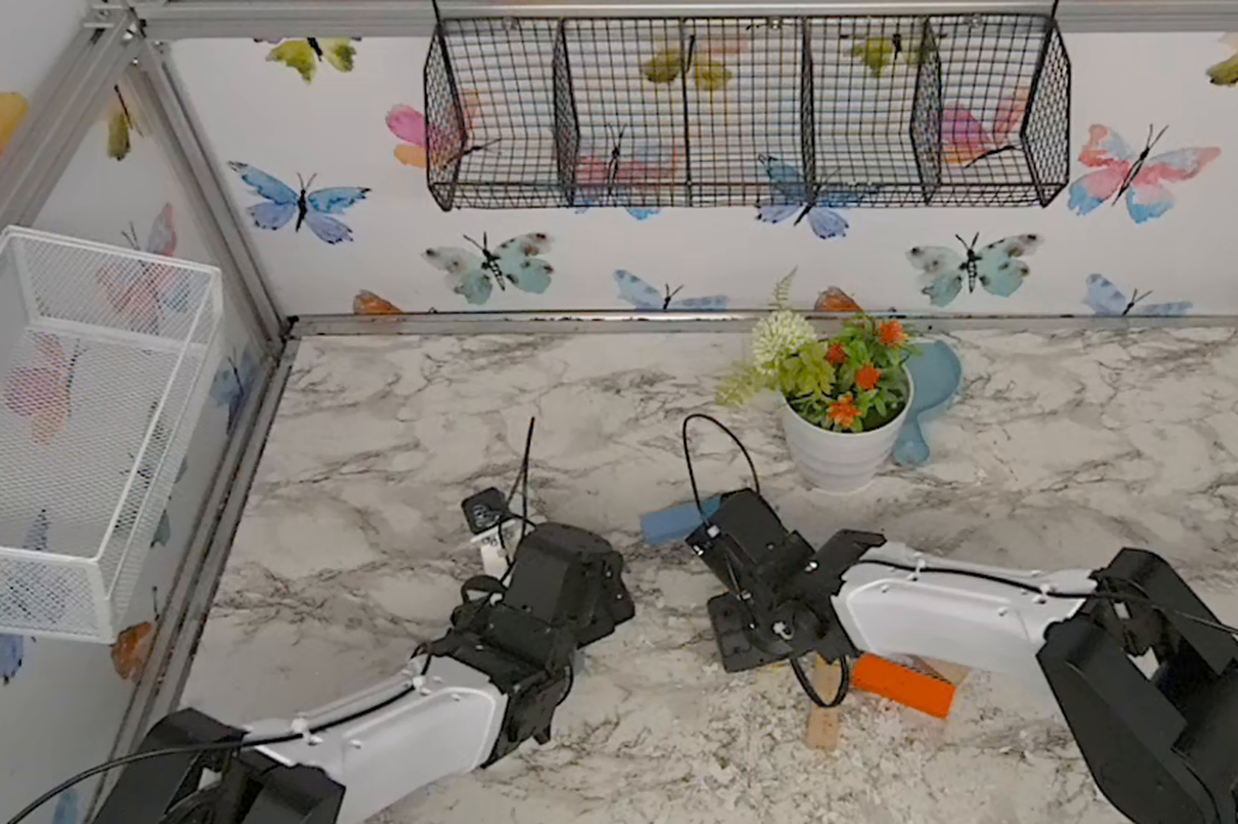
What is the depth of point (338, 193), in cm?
114.5
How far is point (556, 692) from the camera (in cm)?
71.0
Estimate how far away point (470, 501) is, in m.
0.827
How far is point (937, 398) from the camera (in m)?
1.144
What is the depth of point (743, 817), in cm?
87.8
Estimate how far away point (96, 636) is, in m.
0.682
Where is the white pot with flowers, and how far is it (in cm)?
(847, 387), 99.1 cm
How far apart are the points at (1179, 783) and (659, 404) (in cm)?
73.6
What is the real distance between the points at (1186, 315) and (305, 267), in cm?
103.5
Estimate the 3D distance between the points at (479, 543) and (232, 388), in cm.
56.0
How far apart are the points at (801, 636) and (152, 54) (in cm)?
79.4
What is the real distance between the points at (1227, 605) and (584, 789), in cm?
62.2
